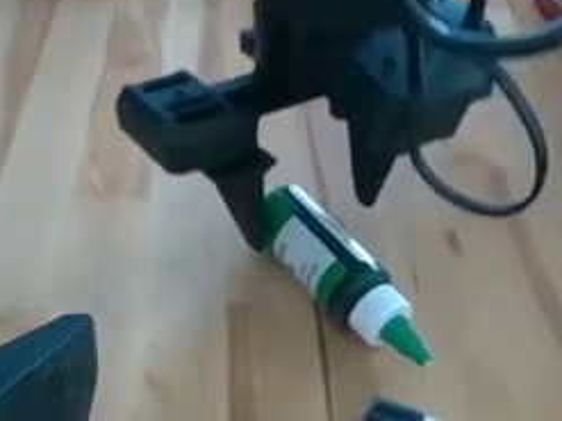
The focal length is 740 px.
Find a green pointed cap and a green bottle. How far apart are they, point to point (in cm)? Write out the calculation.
Green pointed cap: at (401, 335), depth ≈ 33.7 cm
Green bottle: at (331, 262), depth ≈ 35.3 cm
Difference across the image ≈ 4.5 cm
Depth difference = 35.3 - 33.7 = 1.6 cm
Distance = √(difference across the image² + depth difference²) = √(4.5² + 1.6²) = 4.8 cm
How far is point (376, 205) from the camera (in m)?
0.436
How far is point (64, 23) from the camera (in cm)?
56.5
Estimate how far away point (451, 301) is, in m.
0.385
